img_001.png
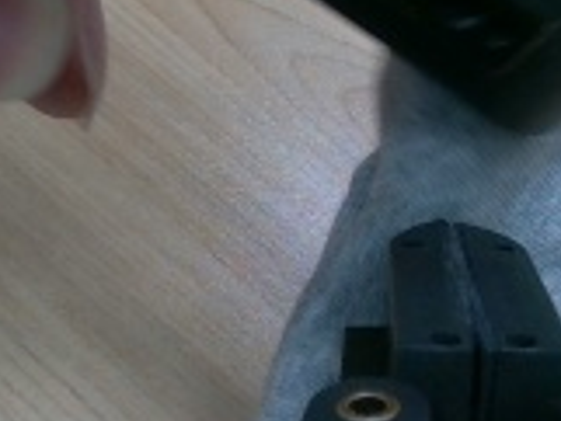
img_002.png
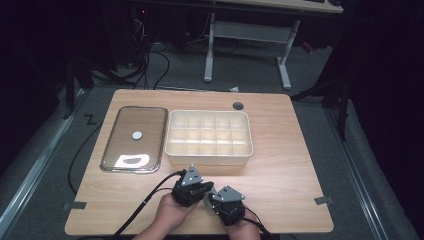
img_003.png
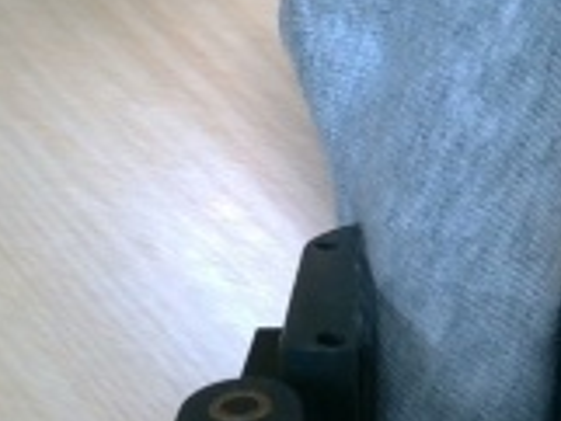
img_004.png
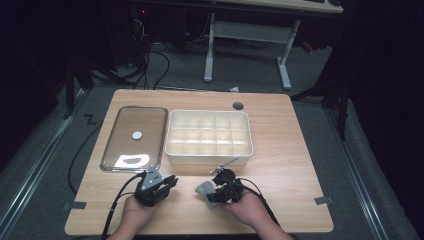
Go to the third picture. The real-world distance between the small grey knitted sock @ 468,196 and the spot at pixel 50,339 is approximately 10 centimeters.
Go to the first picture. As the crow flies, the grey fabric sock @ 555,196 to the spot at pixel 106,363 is 8 centimeters.
